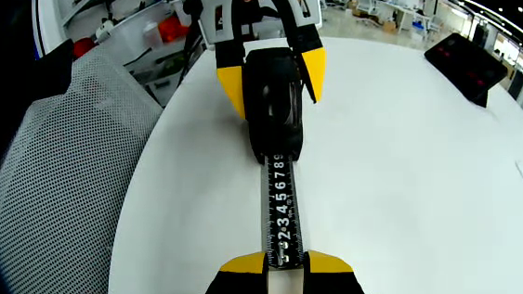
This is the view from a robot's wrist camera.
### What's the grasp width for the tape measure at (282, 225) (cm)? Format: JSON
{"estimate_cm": 2.2}

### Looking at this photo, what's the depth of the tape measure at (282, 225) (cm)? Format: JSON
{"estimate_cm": 12.8}

